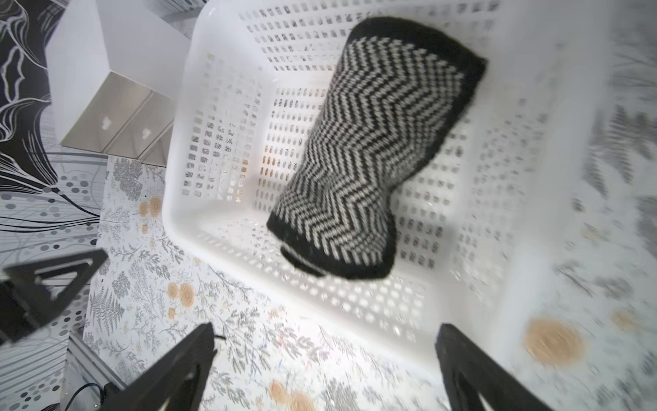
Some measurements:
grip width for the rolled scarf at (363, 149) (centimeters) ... 10.6
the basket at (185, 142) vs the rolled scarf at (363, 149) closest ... rolled scarf
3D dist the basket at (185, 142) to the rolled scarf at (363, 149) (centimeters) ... 22.6
